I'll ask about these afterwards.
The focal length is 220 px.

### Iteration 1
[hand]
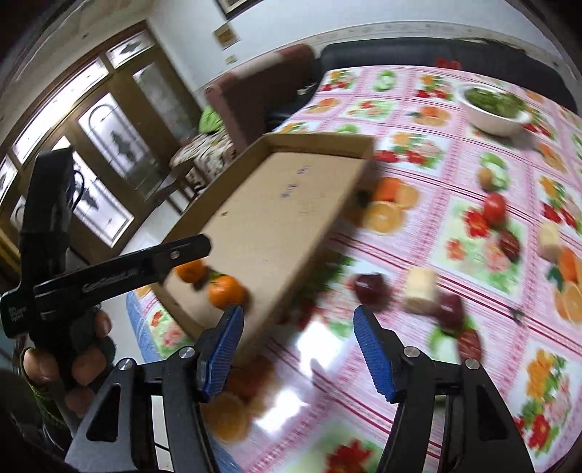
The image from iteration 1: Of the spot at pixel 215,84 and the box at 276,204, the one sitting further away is the spot at pixel 215,84.
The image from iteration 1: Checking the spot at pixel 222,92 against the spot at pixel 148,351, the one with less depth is the spot at pixel 148,351.

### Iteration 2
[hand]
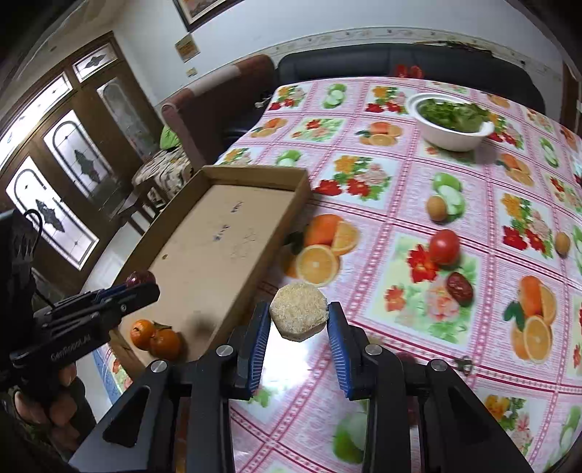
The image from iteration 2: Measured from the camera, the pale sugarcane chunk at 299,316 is 0.11 m away.

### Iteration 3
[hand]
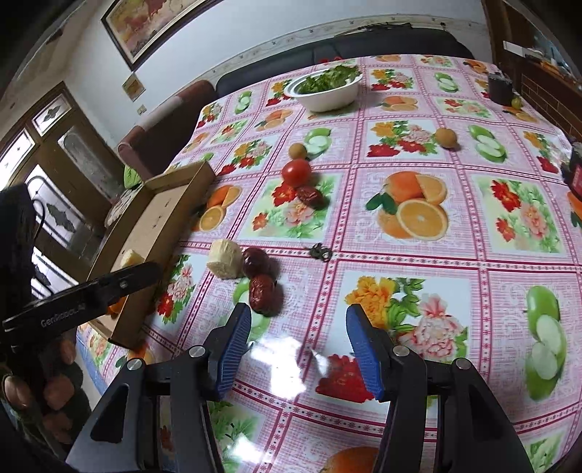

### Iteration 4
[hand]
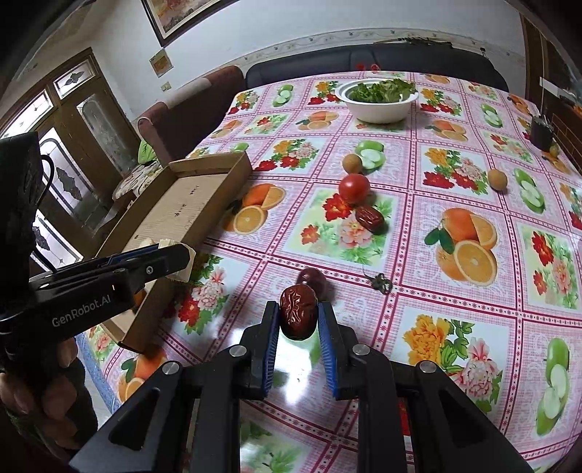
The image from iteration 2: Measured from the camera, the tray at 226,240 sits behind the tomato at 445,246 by 0.10 m.
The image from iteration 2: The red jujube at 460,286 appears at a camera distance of 0.15 m.

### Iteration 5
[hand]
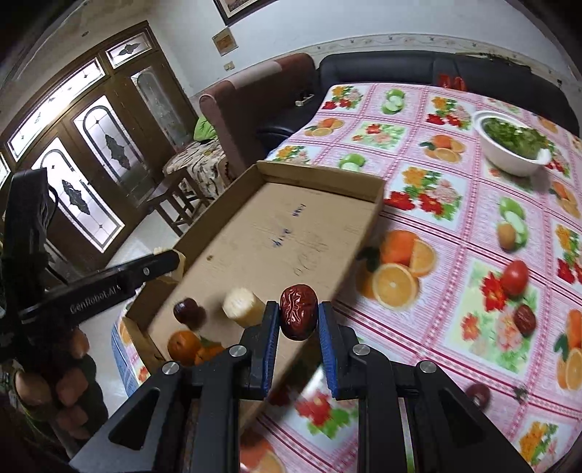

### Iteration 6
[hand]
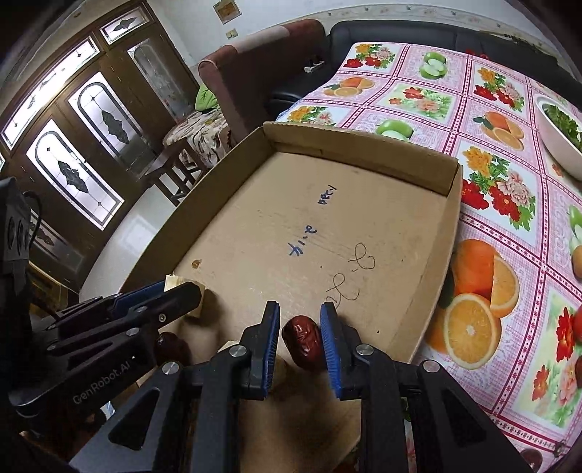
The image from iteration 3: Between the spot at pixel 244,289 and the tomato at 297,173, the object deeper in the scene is the tomato at 297,173.
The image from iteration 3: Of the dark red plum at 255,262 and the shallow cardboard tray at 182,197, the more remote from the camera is the shallow cardboard tray.
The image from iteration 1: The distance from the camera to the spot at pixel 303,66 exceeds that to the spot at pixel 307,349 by 1.11 m.
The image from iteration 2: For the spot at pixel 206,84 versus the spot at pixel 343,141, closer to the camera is the spot at pixel 343,141.
